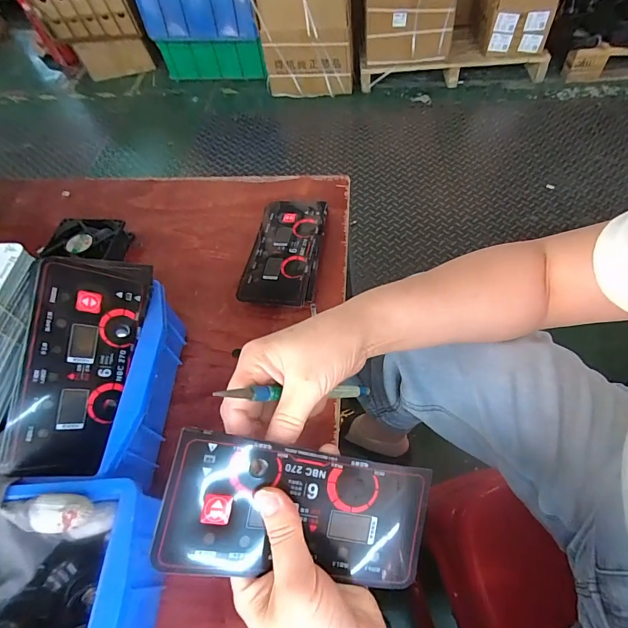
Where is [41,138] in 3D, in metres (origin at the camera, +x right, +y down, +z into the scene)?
(-1.257, -0.812, 1.964)

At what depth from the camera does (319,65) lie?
72.63 inches

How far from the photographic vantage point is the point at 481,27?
71.02 inches

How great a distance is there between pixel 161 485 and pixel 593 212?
168.8cm

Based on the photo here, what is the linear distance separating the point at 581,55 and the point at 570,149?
0.677 metres

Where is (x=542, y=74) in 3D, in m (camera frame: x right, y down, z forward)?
(1.193, -1.235, 1.894)

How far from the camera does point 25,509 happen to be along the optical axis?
9.59 inches

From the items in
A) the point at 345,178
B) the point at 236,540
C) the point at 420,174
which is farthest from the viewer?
the point at 420,174

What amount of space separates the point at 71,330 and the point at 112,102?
2182 millimetres

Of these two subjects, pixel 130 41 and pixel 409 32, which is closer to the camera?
pixel 409 32

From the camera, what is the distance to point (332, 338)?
241 mm

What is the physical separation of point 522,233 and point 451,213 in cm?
27.2

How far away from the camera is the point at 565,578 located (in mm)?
393

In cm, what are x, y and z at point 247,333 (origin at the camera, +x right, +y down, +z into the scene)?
(-6.6, 2.2, 40.2)

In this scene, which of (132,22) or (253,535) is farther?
(132,22)

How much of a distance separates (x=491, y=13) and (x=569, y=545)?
7.281ft

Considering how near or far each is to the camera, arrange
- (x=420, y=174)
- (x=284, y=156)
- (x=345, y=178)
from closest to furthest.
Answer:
(x=345, y=178), (x=420, y=174), (x=284, y=156)

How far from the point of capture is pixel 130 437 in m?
0.289

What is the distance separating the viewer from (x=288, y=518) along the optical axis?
20.9cm

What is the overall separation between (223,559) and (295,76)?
2114 mm

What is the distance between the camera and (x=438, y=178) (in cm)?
153.6

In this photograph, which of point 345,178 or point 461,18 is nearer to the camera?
point 345,178

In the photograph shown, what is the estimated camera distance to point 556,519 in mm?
363
